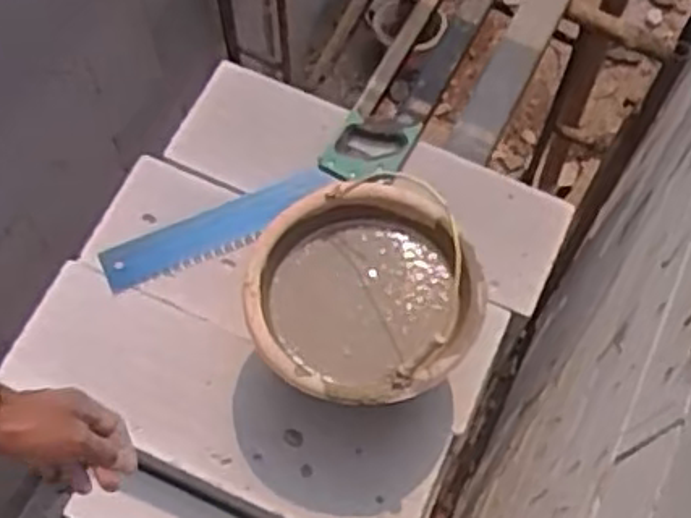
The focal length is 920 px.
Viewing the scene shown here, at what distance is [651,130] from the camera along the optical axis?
2.35 m

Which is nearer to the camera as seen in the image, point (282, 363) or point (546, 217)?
point (282, 363)

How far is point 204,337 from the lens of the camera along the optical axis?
1328mm

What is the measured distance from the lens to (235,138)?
1.49m

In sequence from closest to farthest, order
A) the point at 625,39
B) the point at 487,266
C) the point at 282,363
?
the point at 282,363 → the point at 487,266 → the point at 625,39

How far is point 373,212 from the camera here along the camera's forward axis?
1.23 m

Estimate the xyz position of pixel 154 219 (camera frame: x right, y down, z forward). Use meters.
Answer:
(-0.295, -0.061, 1.415)

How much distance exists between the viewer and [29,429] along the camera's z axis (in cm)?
65.8

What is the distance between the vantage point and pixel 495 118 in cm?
208.6

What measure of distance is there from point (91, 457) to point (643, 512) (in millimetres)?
474

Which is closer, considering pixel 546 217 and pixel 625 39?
pixel 546 217

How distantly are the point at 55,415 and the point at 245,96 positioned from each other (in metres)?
0.91

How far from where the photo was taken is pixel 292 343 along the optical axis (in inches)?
45.54

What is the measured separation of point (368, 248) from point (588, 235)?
168.6 centimetres

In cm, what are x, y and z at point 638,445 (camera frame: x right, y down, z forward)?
(29.4, 18.8, 92.4)

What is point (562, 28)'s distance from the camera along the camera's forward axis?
216.6 cm

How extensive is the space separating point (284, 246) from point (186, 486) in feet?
1.29

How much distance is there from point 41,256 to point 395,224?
1.54 meters

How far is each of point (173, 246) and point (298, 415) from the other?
32.5 centimetres

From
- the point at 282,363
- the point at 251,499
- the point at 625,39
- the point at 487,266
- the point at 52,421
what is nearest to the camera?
the point at 52,421

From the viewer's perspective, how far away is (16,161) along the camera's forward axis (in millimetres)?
2301

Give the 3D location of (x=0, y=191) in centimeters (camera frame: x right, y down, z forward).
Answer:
(-85.4, -16.6, 227.3)
